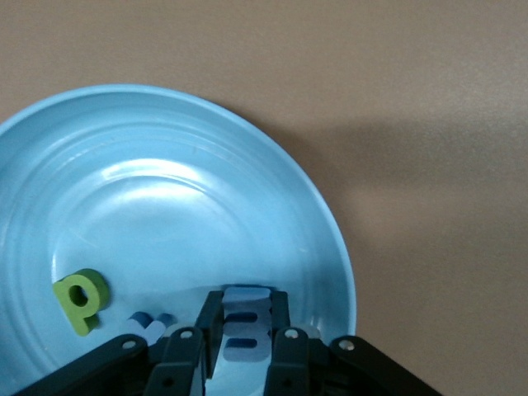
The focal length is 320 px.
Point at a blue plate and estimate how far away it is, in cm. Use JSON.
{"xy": [142, 185], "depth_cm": 16.0}
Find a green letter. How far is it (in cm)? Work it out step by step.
Pixel: (83, 293)
Edge pixels: (65, 311), (108, 288)
Size in the image = √((108 − 65)² + (311 − 288)²) = 49 px
Actual size ≈ 2.4 cm
Depth = focal length × actual size / size in the image = 320 × 2.4 / 49 = 15.7 cm
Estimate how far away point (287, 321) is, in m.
0.132
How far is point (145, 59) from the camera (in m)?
0.155
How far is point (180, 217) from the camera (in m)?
0.161
